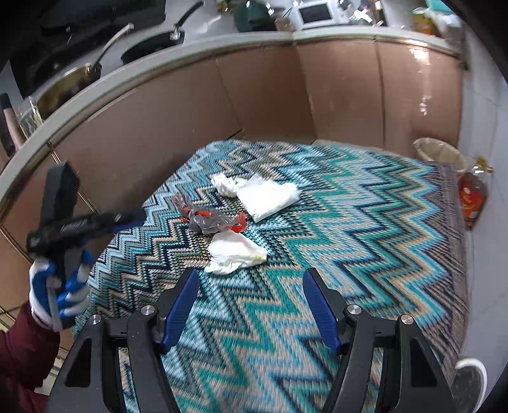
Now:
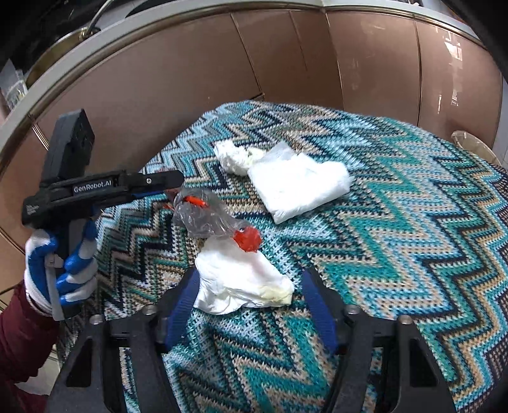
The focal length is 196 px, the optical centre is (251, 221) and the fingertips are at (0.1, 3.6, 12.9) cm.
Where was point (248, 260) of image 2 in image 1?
[241, 241]
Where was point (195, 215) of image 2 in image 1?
[206, 220]
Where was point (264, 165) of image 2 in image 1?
[246, 189]
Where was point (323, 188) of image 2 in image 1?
[282, 199]
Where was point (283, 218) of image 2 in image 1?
[259, 218]
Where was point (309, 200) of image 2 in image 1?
[273, 206]
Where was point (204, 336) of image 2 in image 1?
[217, 290]
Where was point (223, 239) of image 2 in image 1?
[225, 232]
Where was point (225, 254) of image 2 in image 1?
[227, 239]
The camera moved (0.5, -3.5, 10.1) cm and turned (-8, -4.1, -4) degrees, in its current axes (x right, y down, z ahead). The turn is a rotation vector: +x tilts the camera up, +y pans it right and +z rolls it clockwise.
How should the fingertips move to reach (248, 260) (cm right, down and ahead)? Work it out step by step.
Same point in image 1: (241, 241)
Lens distortion: small
With the camera's turn undone = (241, 241) rotated by (8, 4.1, 4) degrees = (255, 213)
Parallax in y = 213 - 260 = -47 px
Pixels from centre = 213 - 221 = -8 px
Depth = (focal length * move down - pixels from centre * move ahead) / parallax = (196 * (-3.5) - (-8) * 10.1) / (-47) = (-686 - (-80.8)) / (-47) = -605.2 / (-47) = 12.9 cm
Right of the camera = (x - centre x) * depth / focal length = (248 - 251) * 12.9 / 196 = -0.2 cm
Down from the camera = (y - centre y) * depth / focal length = (260 - 221) * 12.9 / 196 = 2.6 cm
Offset = (right, down, depth) - fingertips = (-0.2, 2.6, 12.9) - (0.1, 3.6, 12.9) = (-0.3, -1.0, 0.0) cm
Would the fingertips close on that exact spot? yes
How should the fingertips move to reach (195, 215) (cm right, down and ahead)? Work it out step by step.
Same point in image 1: (206, 220)
Lens distortion: small
With the camera's turn undone = (206, 220) rotated by (8, 4.1, 4) degrees = (221, 190)
Parallax in x = 221 - 195 = 26 px
Pixels from centre = 221 - 251 = -30 px
Depth = (focal length * move right - pixels from centre * move ahead) / parallax = (196 * 0.5 - (-30) * 10.1) / 26 = (98 - (-303)) / 26 = 401 / 26 = 15.4 cm
Right of the camera = (x - centre x) * depth / focal length = (195 - 251) * 15.4 / 196 = -4.4 cm
Down from the camera = (y - centre y) * depth / focal length = (215 - 221) * 15.4 / 196 = -0.5 cm
Offset = (right, down, depth) - fingertips = (-4.4, -0.5, 15.4) - (0.1, 3.6, 12.9) = (-4.5, -4.1, 2.5) cm
Would the fingertips close on that exact spot? no
